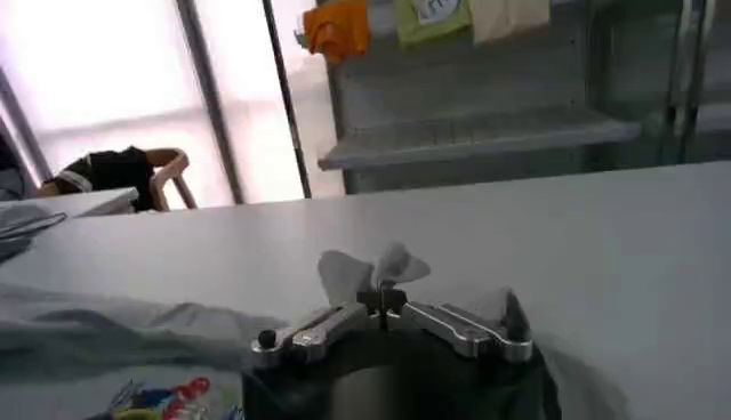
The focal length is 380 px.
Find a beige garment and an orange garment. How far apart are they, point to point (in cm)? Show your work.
Beige garment: at (504, 17), depth ≈ 94.8 cm
Orange garment: at (336, 22), depth ≈ 101.8 cm
Offset across the image ≈ 43.1 cm
Depth offset = 101.8 - 94.8 = 7.0 cm
Distance = √(offset across the image² + depth offset²) = √(43.1² + 7.0²) = 43.7 cm
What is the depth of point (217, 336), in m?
0.304
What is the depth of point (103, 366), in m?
0.299
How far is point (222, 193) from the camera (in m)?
2.055
